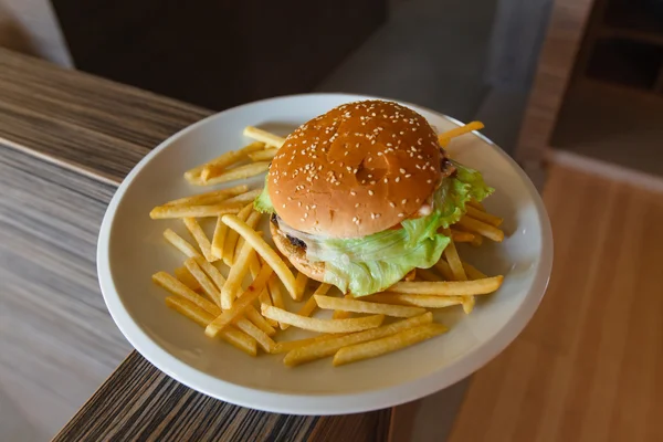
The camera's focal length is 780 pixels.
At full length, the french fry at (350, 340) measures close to 0.085 metres.
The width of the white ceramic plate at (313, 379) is 0.251 metres.
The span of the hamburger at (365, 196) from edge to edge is 0.129 metres.
